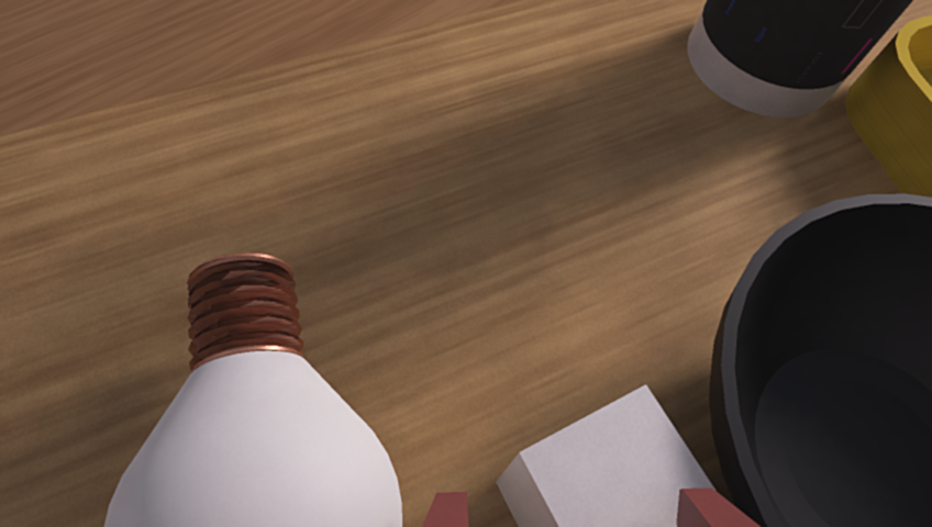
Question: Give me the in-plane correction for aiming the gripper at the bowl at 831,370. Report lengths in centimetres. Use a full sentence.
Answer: Before approaching the bowl, the arm must first move 9.0 centimetres to the right and 0.2 centimetres up.

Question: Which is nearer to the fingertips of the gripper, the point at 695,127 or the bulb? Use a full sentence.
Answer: When the point at 695,127 and the bulb are compared by distance to the fingertips, the closer is the bulb.

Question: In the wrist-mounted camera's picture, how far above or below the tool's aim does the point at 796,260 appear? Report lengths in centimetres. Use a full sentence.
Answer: To bring the jaws onto the point at 796,260 vertically in the wrist view, the gripper should travel 3.7 centimetres up.

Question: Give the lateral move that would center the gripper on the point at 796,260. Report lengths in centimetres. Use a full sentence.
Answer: The lateral move that lines the hand up with the point at 796,260 is 7.1 centimetres to the right.

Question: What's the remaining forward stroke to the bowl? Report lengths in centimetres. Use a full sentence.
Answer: Counting only the direction the gripper points, the bowl is ahead of the jaw tips by 6.1 centimetres.

